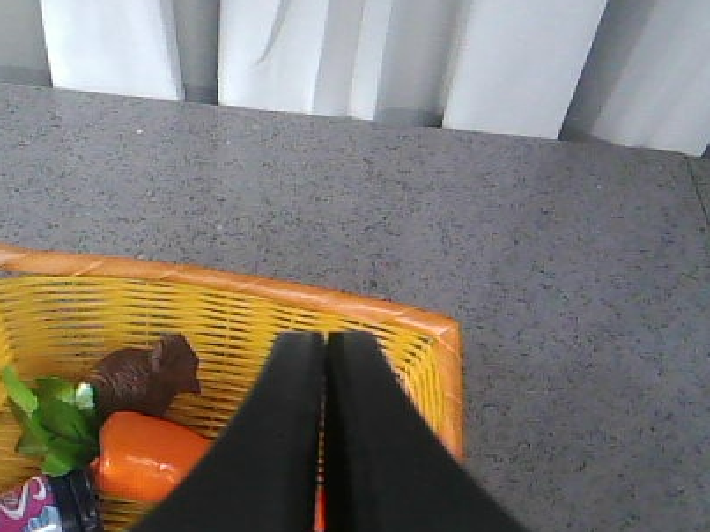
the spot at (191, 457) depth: 44.7 centimetres
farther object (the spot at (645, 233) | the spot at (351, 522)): The spot at (645, 233)
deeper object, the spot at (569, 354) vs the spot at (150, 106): The spot at (150, 106)
